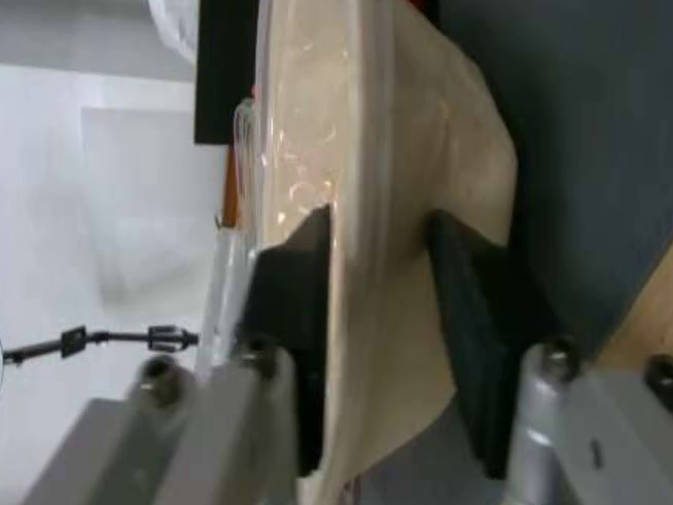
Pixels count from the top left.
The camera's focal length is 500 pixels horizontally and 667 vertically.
the spot at pixel x=596, y=101 depth value ... 15.5cm
the spot at pixel x=399, y=334 depth ... 13.8cm
dist the spot at pixel x=596, y=101 to the spot at pixel x=672, y=330 ... 5.7cm
range to the spot at pixel x=439, y=152 ... 13.1cm
the spot at pixel x=672, y=330 depth estimate ... 13.2cm
